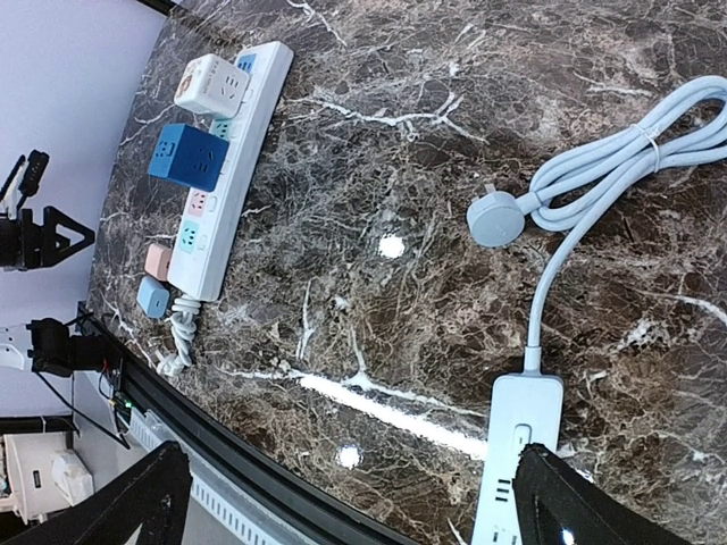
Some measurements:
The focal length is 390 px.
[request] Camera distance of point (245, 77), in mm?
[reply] The depth is 382 millimetres.
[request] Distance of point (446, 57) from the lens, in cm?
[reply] 29.1 centimetres, roughly.
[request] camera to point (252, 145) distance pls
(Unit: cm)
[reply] 39.5 centimetres, roughly.
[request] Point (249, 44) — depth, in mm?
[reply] 460 millimetres from the camera.
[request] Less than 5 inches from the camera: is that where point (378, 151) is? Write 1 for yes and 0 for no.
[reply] 0
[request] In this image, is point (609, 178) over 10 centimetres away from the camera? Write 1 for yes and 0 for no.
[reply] 1
